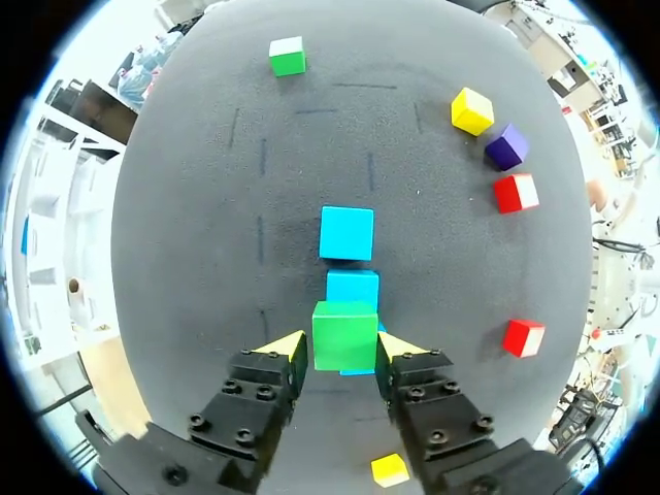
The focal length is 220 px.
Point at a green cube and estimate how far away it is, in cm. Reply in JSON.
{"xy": [344, 327], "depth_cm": 9.4}
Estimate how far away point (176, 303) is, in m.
0.150
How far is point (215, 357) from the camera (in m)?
0.151
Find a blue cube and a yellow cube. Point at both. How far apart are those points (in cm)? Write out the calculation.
Blue cube: pixel (347, 227), depth ≈ 12.5 cm
Yellow cube: pixel (472, 116), depth ≈ 13.1 cm
Offset across the image ≈ 14.8 cm
Depth offset = 13.1 - 12.5 = 0.6 cm
Distance = √(offset across the image² + depth offset²) = √(14.8² + 0.6²) = 14.8 cm
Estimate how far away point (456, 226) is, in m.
0.155
